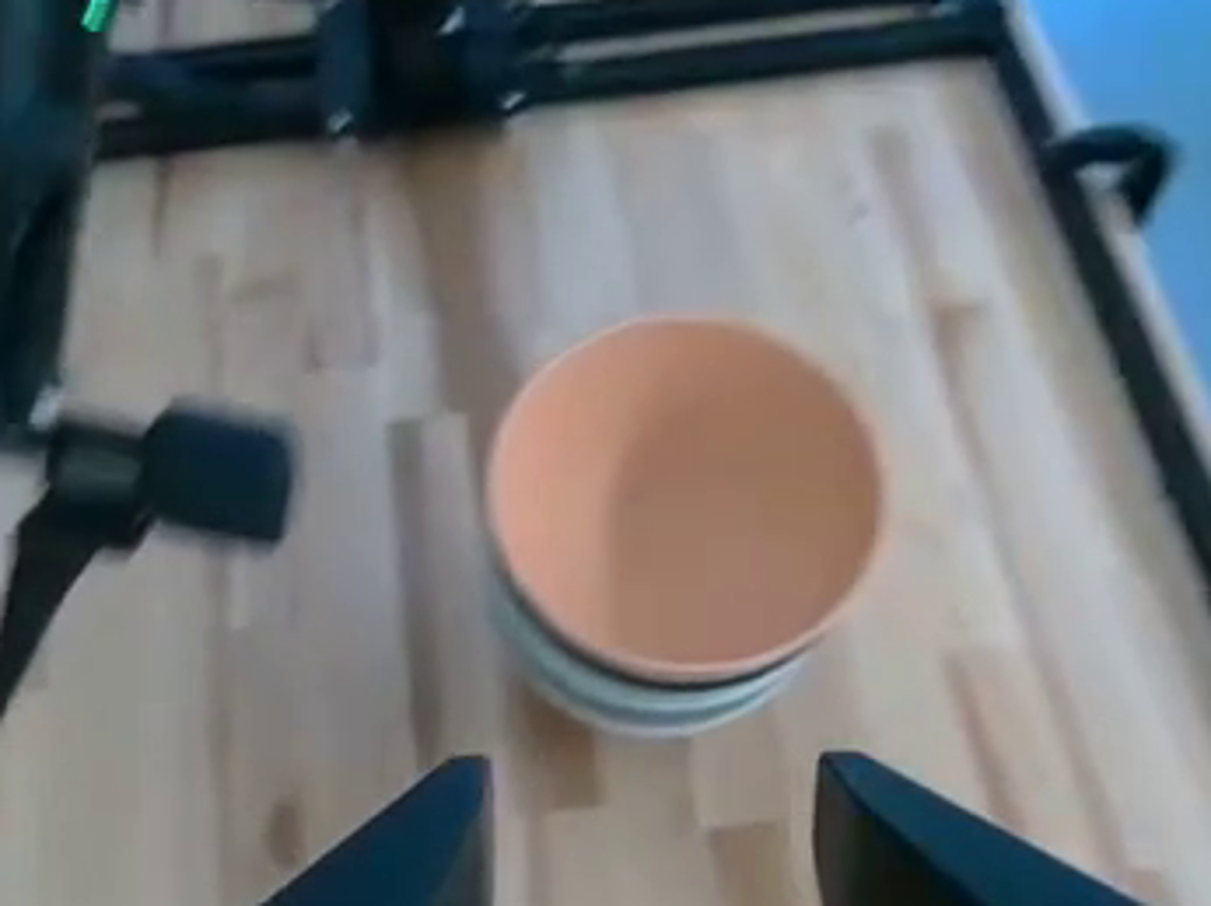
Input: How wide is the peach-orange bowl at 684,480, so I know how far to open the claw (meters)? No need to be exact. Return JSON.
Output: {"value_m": 0.15}
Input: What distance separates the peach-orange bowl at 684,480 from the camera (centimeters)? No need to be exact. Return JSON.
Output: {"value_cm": 48}
